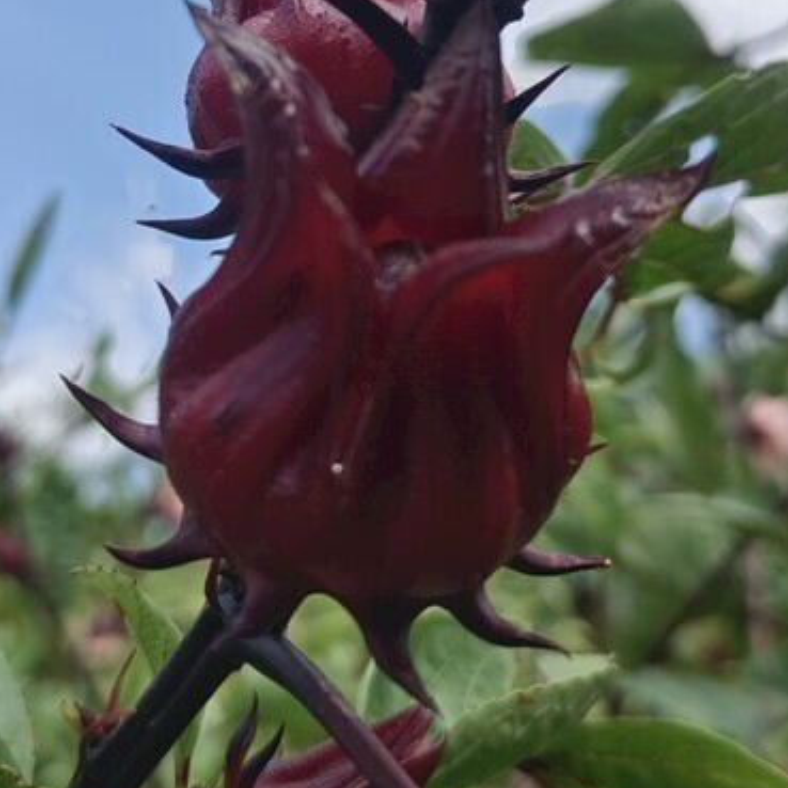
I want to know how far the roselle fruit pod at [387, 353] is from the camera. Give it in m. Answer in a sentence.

From the lens, the roselle fruit pod at [387, 353] is about 0.173 metres away.

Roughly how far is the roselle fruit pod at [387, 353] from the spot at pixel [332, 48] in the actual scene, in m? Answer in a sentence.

The roselle fruit pod at [387, 353] and the spot at pixel [332, 48] sit about 0.030 metres from each other.

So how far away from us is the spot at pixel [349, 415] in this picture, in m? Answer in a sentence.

The range from the camera to the spot at pixel [349, 415] is 0.172 metres.

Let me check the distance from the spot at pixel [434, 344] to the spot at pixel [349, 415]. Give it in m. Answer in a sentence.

The real-world distance between the spot at pixel [434, 344] and the spot at pixel [349, 415] is approximately 0.008 metres.

